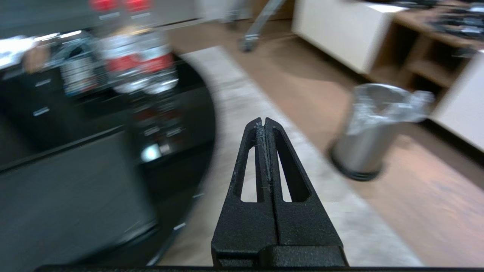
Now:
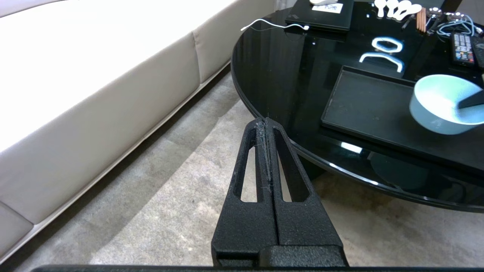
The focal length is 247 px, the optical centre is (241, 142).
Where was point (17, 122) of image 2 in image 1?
out of view
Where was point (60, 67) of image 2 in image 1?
out of view
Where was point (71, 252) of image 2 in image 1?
out of view
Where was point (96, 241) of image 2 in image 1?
out of view
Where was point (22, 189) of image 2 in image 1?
out of view
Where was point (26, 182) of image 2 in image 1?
out of view
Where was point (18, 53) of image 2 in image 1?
out of view
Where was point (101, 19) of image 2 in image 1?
out of view
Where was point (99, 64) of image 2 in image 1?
out of view
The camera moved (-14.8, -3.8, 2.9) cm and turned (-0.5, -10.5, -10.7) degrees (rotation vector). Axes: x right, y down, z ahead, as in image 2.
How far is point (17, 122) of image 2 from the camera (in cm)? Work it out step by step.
Match in image 1: out of view, so can't triangulate
Depth ≈ 59.7 cm
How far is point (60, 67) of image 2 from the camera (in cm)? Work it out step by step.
Match in image 1: out of view, so can't triangulate
Depth ≈ 76.2 cm
